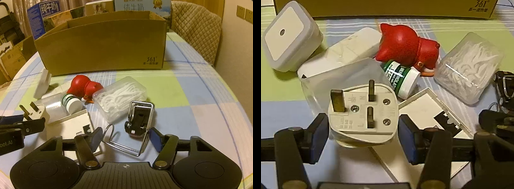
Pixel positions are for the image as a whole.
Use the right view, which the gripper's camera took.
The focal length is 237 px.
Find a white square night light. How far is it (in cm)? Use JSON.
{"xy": [289, 37], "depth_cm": 22.7}
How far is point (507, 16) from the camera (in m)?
0.368
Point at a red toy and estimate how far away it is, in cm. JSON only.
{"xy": [406, 48], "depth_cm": 24.1}
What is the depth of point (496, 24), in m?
0.346
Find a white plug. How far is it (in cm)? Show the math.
Position in the image: (362, 114)
Opposite edges: (328, 112), (399, 111)
Size in pixels = sqrt((399 - 328)^2 + (112 - 111)^2) = 71 px
Real size: about 4.8 cm
Distance = focal length * real size / size in pixels = 237 * 4.8 / 71 = 16.0 cm
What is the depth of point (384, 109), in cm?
15.9
